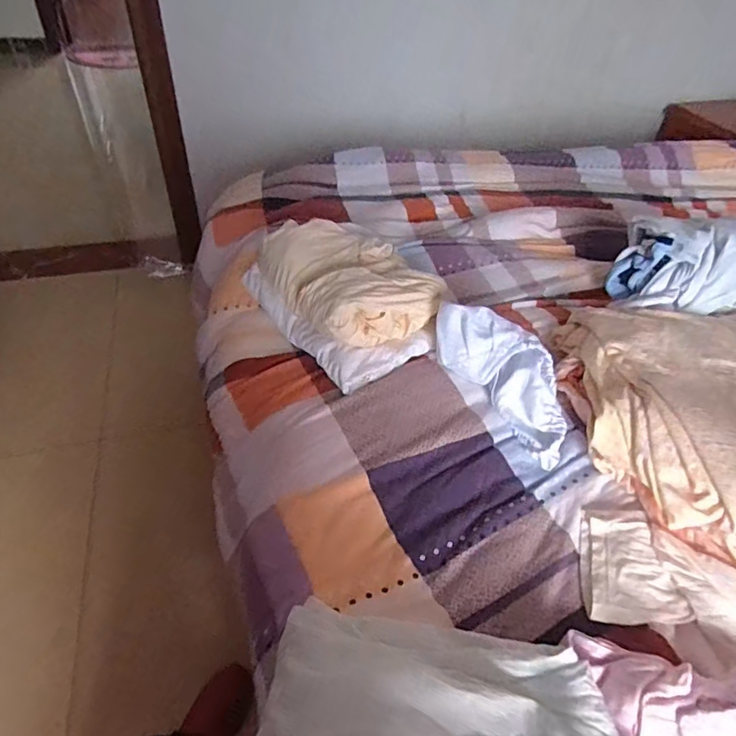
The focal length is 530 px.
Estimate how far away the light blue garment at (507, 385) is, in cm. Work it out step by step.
Edge pixels: (440, 306), (566, 433)
Real size ≈ 23.5 cm
Size in pixels = √((566 − 440)² + (433 − 306)²) = 179 px
Depth = focal length × real size / size in pixels = 530 × 23.5 / 179 = 69.6 cm
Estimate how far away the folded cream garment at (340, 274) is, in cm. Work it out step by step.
Edge pixels: (273, 231), (419, 331)
Real size ≈ 27.1 cm
Size in pixels = √((419 − 273)² + (331 − 231)²) = 177 px
Depth = focal length × real size / size in pixels = 530 × 27.1 / 177 = 81.1 cm
